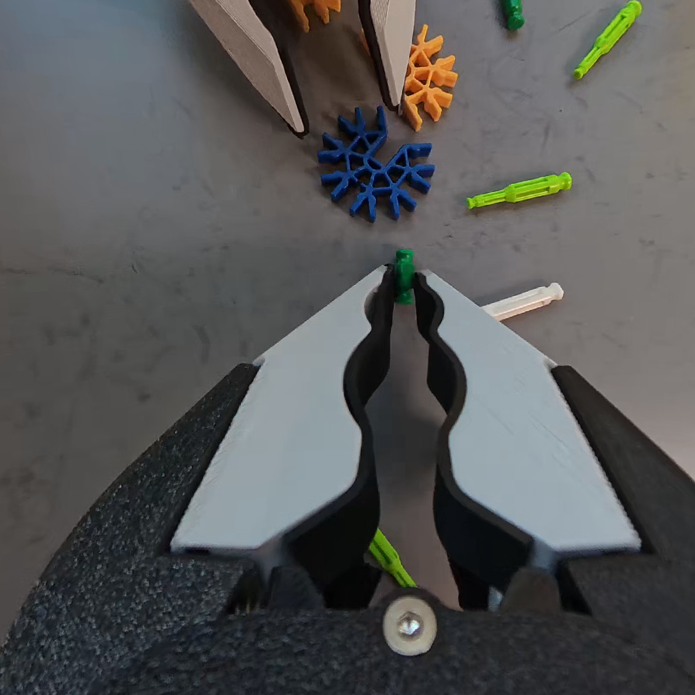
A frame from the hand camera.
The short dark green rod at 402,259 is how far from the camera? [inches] Estimated at 5.8 inches.
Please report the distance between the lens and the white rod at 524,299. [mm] About 147 millimeters from the camera.
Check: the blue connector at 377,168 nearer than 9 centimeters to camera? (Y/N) N
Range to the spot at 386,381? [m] Depth: 0.152 meters.
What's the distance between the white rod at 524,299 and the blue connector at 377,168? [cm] About 6.5 centimeters apart.
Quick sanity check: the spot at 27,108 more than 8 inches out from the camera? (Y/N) N
